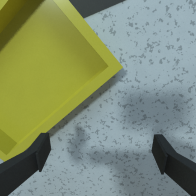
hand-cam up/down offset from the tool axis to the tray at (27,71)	up 4 cm
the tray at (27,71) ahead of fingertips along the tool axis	5 cm
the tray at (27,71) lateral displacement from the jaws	left 7 cm
